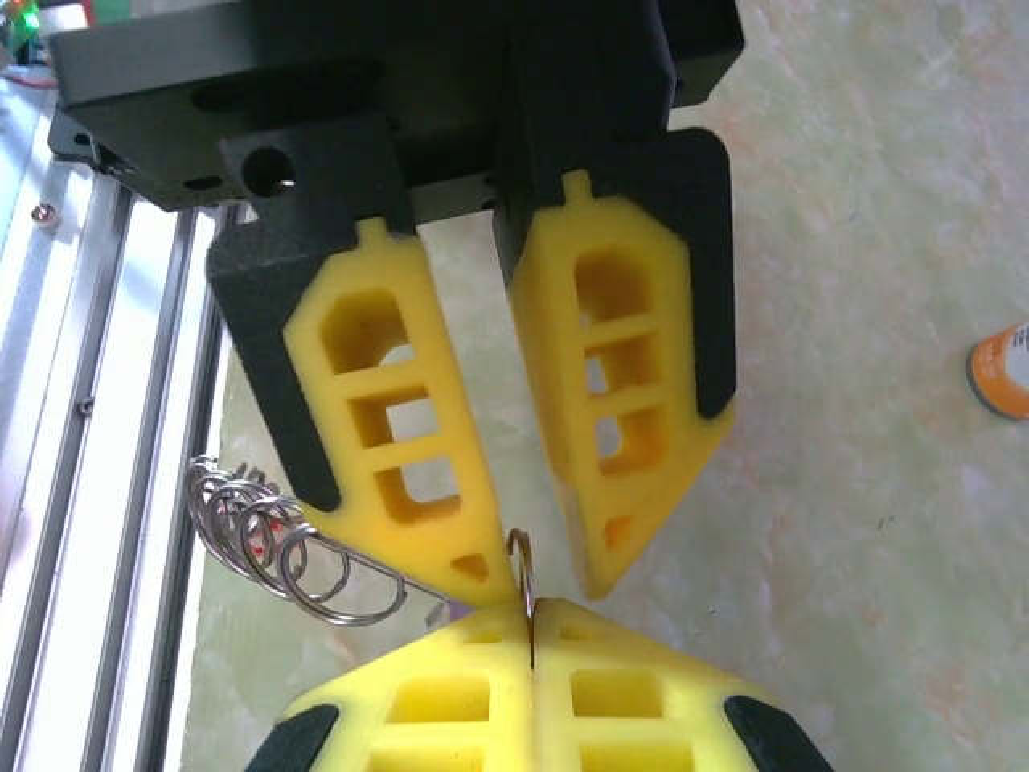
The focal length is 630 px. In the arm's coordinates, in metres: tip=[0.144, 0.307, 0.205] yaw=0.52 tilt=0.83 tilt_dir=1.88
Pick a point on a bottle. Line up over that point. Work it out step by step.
Bottle: pixel (999, 361)
Where the gripper would land: (435, 632)
Offset right in the picture ≈ 0.310 m
Offset up in the picture ≈ 0.135 m
Picture right, in the arm's axes = (cos(yaw), sin(yaw)) = (cos(0.52), sin(0.52)) = (0.868, 0.497)
Picture up, in the arm's axes = (-sin(yaw), cos(yaw)) = (-0.497, 0.868)
Move = offset right × picture right + offset up × picture up = 0.310 × (0.868, 0.497) + 0.135 × (-0.497, 0.868) = (0.202, 0.271) m
Goal = tip + move = (0.144, 0.307) + (0.202, 0.271) = (0.346, 0.578) m
Distance to move = √(0.202² + 0.271²) = 0.338 m
Lined up to begin with (within 0.02 m)? 0.338 ≥ 0.02, so no
